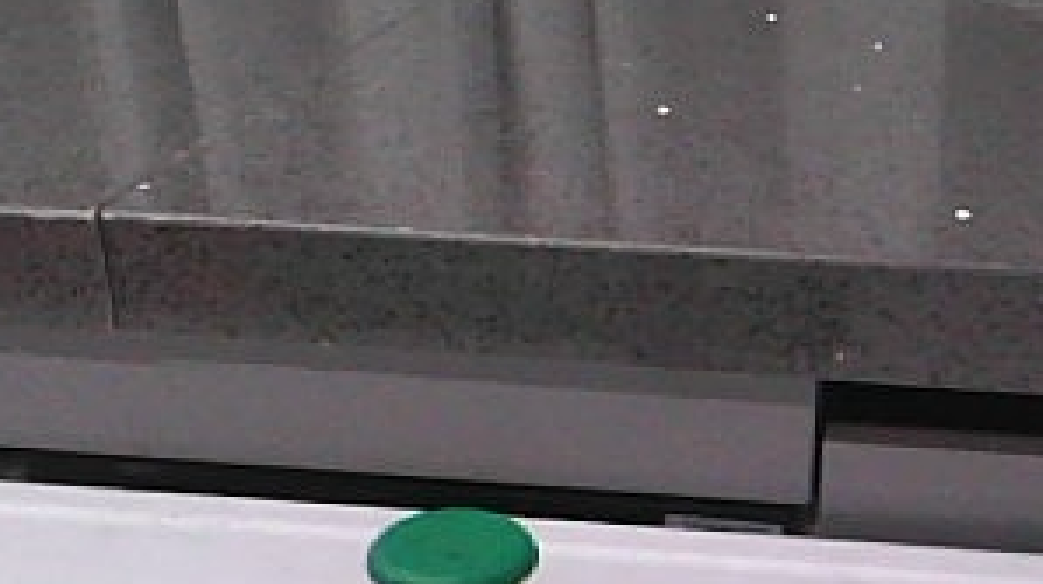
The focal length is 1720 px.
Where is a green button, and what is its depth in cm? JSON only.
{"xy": [449, 557], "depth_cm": 38.7}
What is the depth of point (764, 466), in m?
0.56
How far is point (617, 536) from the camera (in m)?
0.56
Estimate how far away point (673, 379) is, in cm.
55.0
